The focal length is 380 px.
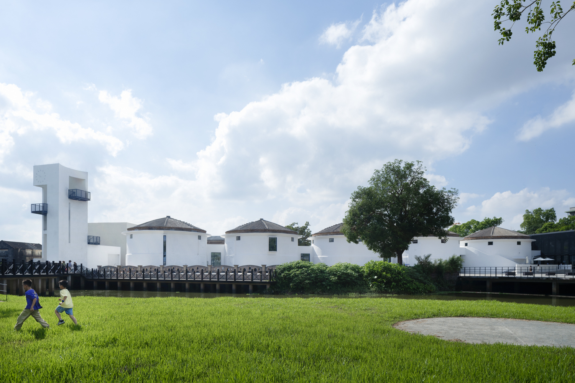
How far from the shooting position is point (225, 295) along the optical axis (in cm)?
2898

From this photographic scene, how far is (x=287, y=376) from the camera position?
5727mm

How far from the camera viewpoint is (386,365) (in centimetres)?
623

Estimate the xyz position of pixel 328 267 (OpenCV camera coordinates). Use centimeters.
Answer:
(351, 655, 3250)

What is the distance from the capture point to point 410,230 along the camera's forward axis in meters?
33.8

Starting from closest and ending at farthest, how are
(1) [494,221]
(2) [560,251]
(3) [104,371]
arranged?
(3) [104,371]
(2) [560,251]
(1) [494,221]

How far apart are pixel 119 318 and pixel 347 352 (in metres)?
7.03

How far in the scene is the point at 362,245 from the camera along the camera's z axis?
43344mm

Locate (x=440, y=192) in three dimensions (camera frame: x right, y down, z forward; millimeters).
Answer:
(13822, 121, 34094)

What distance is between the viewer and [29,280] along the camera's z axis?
8.80m

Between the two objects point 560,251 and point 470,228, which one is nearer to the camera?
point 560,251

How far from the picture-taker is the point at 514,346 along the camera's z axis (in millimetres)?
7789

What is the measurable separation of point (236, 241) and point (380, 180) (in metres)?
16.9

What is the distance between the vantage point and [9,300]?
16.3m

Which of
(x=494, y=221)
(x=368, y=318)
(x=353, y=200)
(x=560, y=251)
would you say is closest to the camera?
(x=368, y=318)

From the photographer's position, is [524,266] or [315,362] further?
[524,266]

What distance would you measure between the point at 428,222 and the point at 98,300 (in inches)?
1061

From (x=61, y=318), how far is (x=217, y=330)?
5.26m

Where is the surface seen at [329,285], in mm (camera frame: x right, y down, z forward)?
(3418, 7564, 30484)

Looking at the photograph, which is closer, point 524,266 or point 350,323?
point 350,323

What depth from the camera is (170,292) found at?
1207 inches

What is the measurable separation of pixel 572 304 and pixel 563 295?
8476 millimetres

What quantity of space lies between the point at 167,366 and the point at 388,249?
3094 cm
